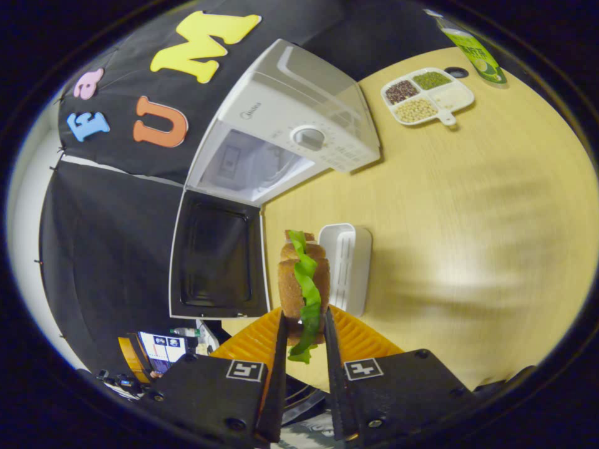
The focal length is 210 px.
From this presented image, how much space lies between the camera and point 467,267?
16.2 cm

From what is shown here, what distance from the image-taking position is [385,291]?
0.806 ft

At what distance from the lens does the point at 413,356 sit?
57 millimetres

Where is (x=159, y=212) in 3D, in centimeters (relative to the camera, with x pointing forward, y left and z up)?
(100.0, 85.9, 8.5)

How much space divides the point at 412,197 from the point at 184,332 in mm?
1422

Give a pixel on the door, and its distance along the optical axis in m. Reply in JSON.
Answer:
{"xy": [219, 256], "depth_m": 0.463}

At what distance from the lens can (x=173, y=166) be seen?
2.631 ft

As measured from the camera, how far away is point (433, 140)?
0.22 m

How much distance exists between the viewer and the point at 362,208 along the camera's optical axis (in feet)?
1.02

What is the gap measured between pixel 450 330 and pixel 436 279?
0.261ft

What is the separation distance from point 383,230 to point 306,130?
18.9cm

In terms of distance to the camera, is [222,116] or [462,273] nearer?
[462,273]

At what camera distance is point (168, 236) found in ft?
3.35

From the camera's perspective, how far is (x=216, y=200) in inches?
20.64

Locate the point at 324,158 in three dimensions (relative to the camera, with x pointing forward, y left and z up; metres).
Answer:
(0.286, -0.038, 0.115)

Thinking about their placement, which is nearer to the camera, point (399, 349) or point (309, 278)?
point (399, 349)

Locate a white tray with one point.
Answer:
[345,265]

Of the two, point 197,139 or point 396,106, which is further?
point 197,139

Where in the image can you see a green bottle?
(473, 52)

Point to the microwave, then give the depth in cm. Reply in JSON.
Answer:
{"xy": [303, 125], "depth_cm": 21.7}

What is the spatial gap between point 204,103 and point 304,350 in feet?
2.54
